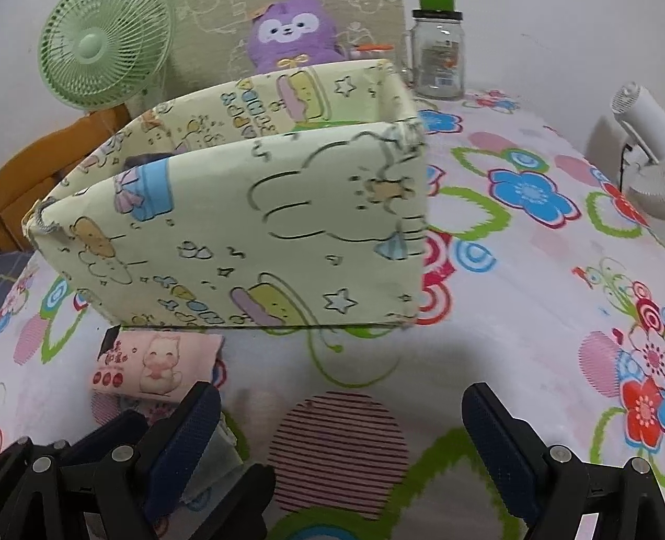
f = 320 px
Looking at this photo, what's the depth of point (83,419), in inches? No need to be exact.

5

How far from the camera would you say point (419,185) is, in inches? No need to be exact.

4

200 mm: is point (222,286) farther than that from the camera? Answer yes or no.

no

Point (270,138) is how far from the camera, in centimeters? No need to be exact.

9

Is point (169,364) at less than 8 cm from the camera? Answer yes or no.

no

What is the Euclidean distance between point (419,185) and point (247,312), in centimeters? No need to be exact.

10

